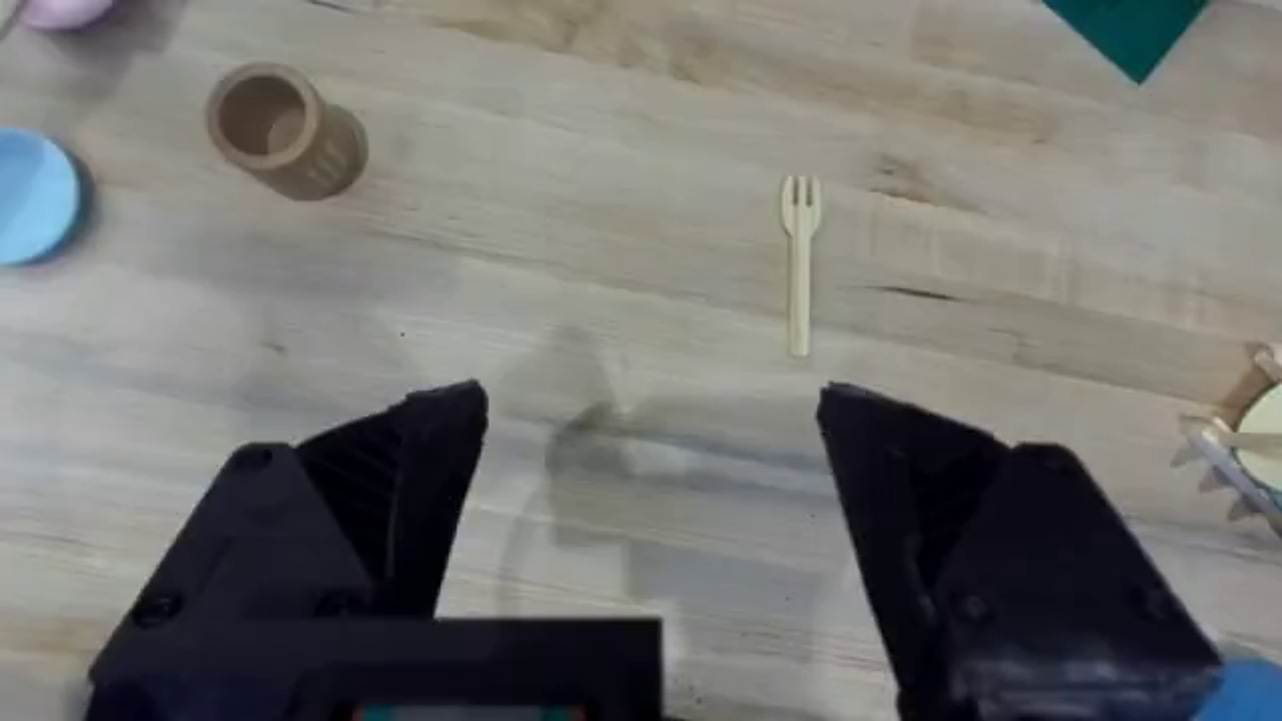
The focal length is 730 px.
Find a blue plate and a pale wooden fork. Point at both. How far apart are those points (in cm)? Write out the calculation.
Blue plate: at (43, 191), depth ≈ 41.7 cm
Pale wooden fork: at (804, 191), depth ≈ 45.5 cm
Gap in the image plane ≈ 44.2 cm
Depth gap = 45.5 - 41.7 = 3.8 cm
Total distance = √(gap in the image plane² + depth gap²) = √(44.2² + 3.8²) = 44.4 cm
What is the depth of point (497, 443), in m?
0.430
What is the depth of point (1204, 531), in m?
0.459
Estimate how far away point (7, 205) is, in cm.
41.6
